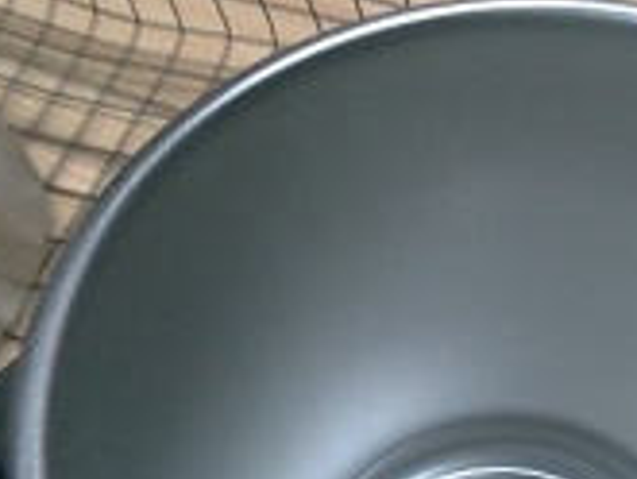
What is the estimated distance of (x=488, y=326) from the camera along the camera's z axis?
0.352ft

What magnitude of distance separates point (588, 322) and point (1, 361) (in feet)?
0.47

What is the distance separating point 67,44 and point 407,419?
0.17 meters

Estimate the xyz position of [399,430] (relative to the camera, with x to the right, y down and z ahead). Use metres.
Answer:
(0.011, 0.026, 0.114)

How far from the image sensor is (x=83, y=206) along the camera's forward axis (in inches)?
8.56

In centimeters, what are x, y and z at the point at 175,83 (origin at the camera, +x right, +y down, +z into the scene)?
(-3.6, -4.1, 23.3)

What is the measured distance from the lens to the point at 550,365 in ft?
0.36

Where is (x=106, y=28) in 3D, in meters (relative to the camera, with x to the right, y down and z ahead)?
(-0.057, -0.057, 0.248)

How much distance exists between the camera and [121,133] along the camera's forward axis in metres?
0.23

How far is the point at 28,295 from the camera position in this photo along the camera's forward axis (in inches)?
7.96

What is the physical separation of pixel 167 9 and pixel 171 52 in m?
0.02

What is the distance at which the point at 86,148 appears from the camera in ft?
0.74

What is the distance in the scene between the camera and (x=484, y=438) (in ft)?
0.38

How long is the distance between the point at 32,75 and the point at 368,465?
17.0 centimetres

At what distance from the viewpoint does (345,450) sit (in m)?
0.11

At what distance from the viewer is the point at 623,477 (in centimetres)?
10.9
